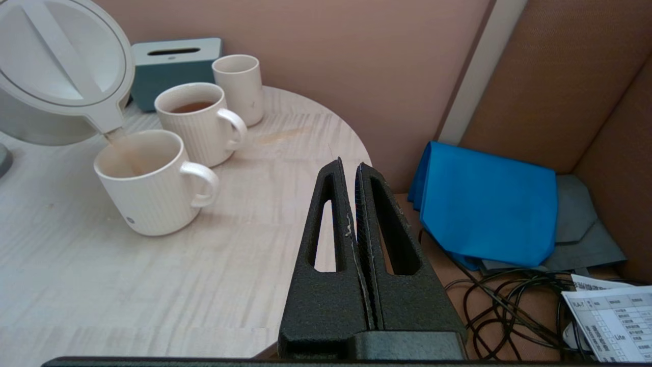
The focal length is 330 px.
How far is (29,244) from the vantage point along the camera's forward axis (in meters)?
0.393

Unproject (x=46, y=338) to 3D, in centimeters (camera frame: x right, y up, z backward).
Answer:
(-26.8, -14.6, -30.8)

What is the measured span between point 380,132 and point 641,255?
0.612 meters

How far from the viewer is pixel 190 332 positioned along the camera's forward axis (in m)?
0.311

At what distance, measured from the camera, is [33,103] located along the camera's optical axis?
0.960ft

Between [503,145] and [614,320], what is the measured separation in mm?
395

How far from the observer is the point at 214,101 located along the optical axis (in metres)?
0.495

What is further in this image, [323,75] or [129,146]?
[323,75]

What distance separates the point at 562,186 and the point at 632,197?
0.421 feet

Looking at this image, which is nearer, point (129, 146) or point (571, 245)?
point (129, 146)

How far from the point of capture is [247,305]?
0.330 meters

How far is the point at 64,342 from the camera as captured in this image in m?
0.305

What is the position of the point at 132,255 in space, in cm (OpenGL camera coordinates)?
(-22.8, -8.2, -38.0)

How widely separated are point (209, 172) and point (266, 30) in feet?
1.346

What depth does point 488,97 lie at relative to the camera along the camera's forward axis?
0.717 metres

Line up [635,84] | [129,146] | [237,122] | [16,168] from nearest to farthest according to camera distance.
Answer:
[129,146] → [237,122] → [16,168] → [635,84]

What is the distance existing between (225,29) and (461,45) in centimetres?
49.0

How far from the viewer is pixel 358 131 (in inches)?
33.25

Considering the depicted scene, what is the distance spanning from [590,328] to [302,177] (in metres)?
0.542

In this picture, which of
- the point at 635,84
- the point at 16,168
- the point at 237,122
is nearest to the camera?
the point at 237,122

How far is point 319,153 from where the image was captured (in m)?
0.523

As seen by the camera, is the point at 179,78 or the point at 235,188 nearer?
the point at 235,188

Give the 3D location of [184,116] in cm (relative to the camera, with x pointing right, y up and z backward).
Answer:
(-19.0, 9.1, -43.2)
